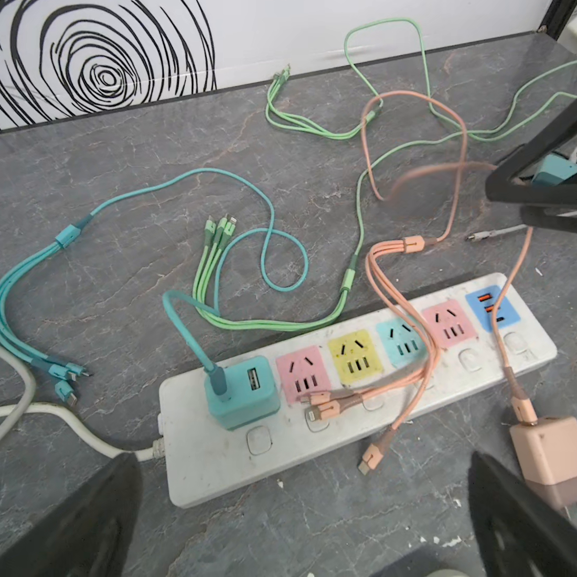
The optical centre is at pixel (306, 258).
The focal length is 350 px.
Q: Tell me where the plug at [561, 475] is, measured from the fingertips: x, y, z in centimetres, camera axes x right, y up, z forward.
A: [17.1, -7.8, 13.8]
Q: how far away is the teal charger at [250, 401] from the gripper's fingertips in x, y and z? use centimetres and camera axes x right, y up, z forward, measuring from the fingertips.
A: [-3.1, -2.2, 11.2]
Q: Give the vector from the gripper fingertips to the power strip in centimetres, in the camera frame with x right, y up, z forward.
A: [-5.8, -6.7, 13.6]
